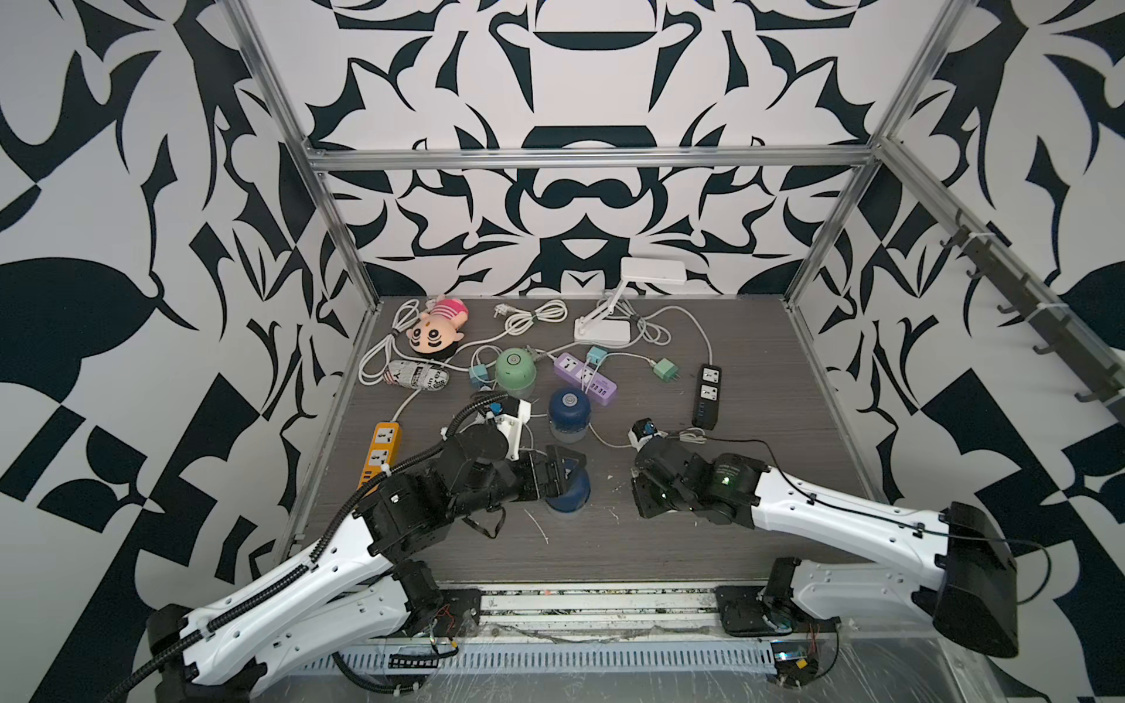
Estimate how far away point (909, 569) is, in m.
0.443
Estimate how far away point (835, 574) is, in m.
0.597
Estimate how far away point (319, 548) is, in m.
0.453
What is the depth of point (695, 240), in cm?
113.5
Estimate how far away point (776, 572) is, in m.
0.683
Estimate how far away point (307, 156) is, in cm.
91.2
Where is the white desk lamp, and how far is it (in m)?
(593, 327), 1.109 m
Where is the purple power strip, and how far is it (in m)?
(593, 383), 1.013 m
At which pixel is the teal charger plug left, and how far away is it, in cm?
(478, 372), 102.5 cm
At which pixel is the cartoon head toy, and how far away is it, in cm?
(440, 325), 105.0 cm
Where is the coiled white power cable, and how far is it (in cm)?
(553, 311), 115.6 cm
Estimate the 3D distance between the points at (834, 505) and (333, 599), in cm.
53.9
